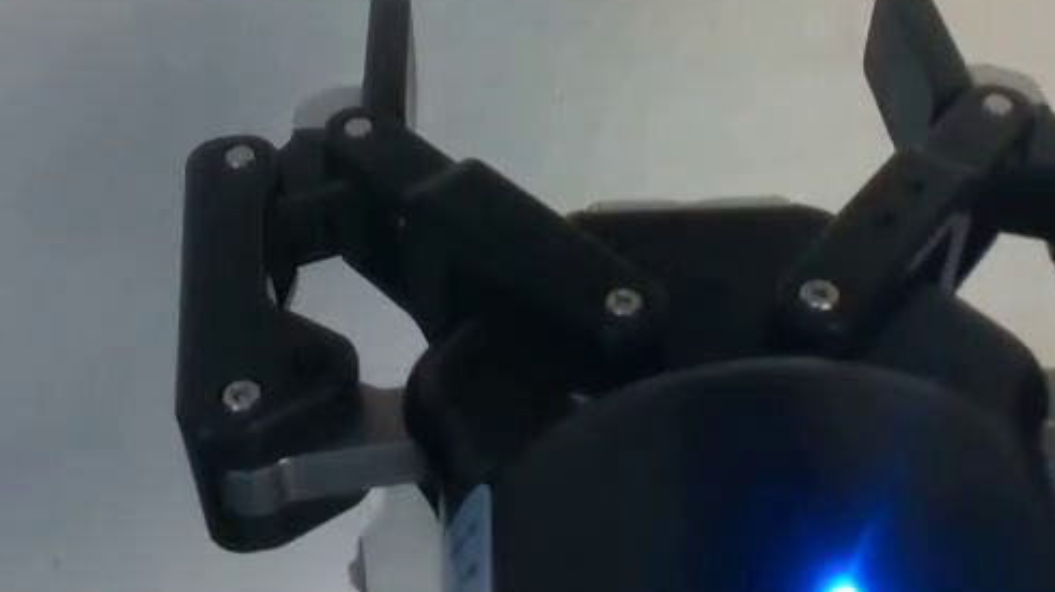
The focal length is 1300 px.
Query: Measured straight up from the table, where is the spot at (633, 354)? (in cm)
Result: 21.8 centimetres.
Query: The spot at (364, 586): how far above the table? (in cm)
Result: 0.0 centimetres.
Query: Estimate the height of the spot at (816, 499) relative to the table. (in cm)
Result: 24.4 centimetres.
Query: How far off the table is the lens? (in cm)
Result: 31.1 centimetres.
